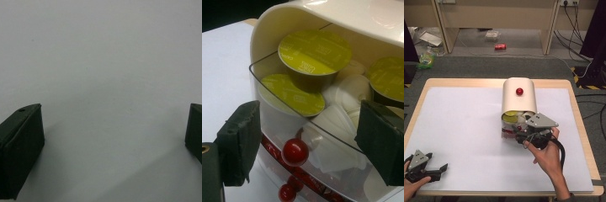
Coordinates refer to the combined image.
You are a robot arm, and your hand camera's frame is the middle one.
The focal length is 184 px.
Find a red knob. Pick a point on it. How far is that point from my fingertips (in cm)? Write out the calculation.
Where the fingertips would meet: at (306, 111), depth ≈ 11.2 cm
Red knob: at (295, 151), depth ≈ 9.2 cm
Forward = object depth - fingertip depth = 9.2 - 11.2 = -2.0 cm
Right of the fingertips ≈ -0.7 cm
Down from the fingertips ≈ 1.9 cm
Total distance = √(forward² + right² + down²) = √((-2.0)² + (-0.7)² + 1.9²) = 2.8 cm
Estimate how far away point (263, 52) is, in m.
0.136
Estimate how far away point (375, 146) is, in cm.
7.9
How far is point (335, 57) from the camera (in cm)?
13.1
